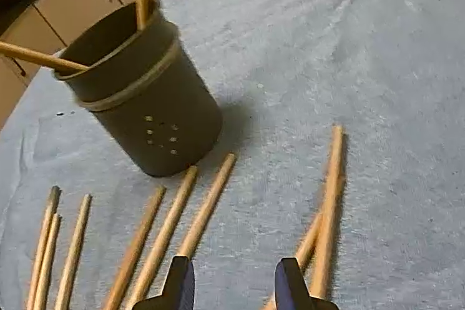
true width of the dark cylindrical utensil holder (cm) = 7
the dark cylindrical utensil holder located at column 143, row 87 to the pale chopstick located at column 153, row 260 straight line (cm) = 10
